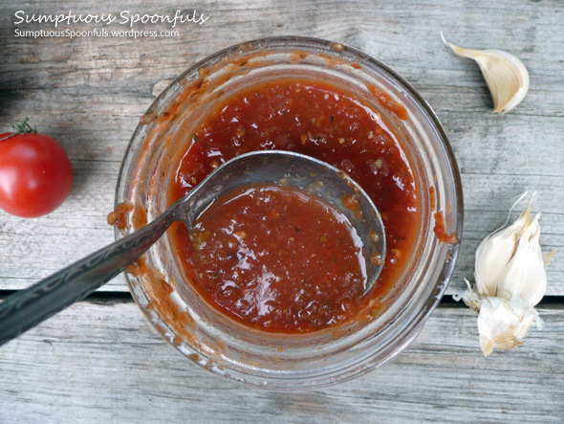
**Not the pixel distance, the real one: how far is the glass jar @ (x=227, y=333) from the marinara sauce @ (x=326, y=142)? Roughly is fine.**
about 6 cm

**How far should the jaws open to grab the marinara sauce @ (x=326, y=142)? Roughly is fine.**
about 6 cm

**Would you say the glass jar @ (x=227, y=333) is wider than 20 cm? Return a boolean.**
false

